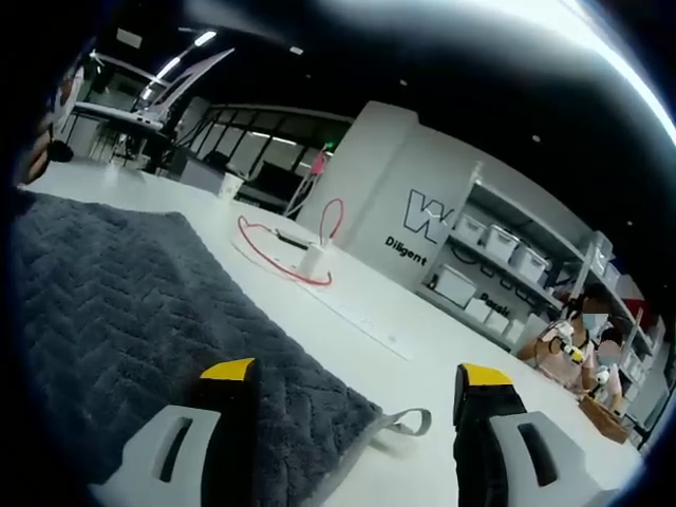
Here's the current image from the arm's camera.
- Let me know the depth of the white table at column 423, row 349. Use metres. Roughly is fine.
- 0.33 m.
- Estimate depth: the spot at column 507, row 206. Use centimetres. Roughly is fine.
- 168 cm.
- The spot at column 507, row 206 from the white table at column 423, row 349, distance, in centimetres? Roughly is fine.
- 202 cm.
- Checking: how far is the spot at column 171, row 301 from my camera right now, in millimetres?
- 114 mm.
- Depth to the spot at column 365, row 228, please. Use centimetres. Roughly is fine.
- 262 cm.
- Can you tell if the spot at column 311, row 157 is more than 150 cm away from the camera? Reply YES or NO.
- YES.
